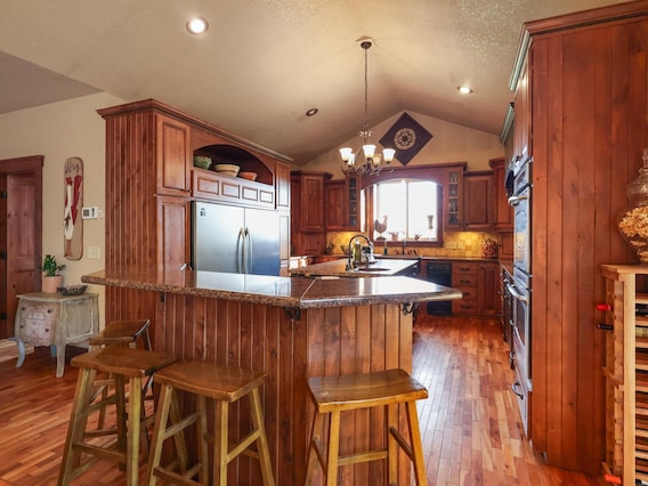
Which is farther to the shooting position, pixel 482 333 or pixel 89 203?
pixel 482 333

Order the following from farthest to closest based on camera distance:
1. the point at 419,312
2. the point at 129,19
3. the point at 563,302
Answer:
the point at 419,312 → the point at 129,19 → the point at 563,302

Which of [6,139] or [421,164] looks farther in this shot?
[421,164]

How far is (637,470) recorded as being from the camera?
1.67 meters

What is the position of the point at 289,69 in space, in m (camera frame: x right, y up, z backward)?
(-0.38, 1.92, -3.85)

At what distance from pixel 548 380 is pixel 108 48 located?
386 centimetres

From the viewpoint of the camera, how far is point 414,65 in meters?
4.19

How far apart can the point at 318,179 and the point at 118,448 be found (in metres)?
5.47

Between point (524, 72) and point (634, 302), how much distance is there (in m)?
1.48

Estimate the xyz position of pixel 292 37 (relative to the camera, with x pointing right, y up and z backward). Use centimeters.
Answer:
(-30, 198, -336)

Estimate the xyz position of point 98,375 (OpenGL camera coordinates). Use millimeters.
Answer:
(-2091, -1235, -3281)

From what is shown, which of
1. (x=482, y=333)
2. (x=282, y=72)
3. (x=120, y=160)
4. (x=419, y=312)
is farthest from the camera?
(x=419, y=312)

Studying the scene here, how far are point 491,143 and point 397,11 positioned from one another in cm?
350

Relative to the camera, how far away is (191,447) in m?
1.80

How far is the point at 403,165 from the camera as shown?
6.35 m

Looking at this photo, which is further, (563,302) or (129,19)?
(129,19)

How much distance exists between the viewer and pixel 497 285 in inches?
208

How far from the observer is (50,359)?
3600 mm

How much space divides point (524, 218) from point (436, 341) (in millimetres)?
2481

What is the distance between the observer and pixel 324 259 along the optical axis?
22.6ft

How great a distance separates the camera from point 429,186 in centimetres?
646

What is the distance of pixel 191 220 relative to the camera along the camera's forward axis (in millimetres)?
3410

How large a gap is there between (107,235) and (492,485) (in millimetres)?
3553
